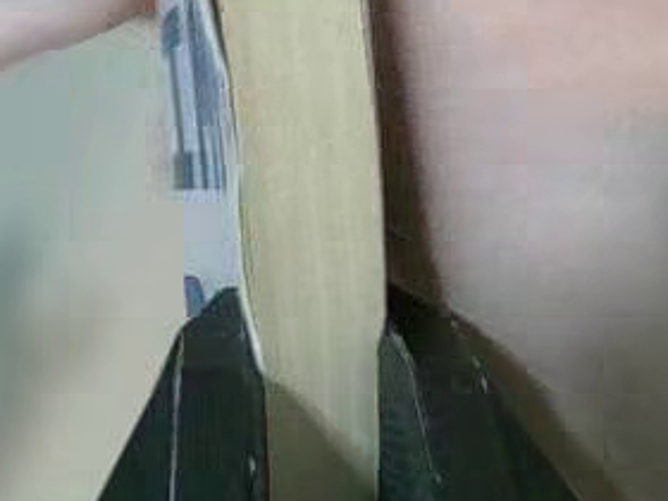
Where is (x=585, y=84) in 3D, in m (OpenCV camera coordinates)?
(0.022, -0.015, 0.087)

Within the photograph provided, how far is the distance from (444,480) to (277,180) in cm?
2.9

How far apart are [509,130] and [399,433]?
2.9 centimetres

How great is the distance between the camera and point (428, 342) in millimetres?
86

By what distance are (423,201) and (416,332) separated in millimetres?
15

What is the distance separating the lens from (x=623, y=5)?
0.278ft

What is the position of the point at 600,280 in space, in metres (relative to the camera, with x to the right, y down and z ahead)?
(0.023, 0.002, 0.087)

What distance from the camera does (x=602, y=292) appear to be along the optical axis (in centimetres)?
8.8

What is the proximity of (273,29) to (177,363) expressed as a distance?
3.1 centimetres

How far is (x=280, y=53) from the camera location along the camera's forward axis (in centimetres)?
8.6

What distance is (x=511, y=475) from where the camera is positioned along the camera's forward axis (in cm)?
7.7

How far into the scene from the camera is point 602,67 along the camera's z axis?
8.6 centimetres

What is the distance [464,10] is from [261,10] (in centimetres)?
2.0

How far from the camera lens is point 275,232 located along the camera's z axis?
87 mm

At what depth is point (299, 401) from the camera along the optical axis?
88 millimetres

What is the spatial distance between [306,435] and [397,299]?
1.5 cm

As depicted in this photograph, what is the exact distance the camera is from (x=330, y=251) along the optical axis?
3.49 inches

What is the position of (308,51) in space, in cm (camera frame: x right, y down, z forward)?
(-0.2, -1.8, 8.6)
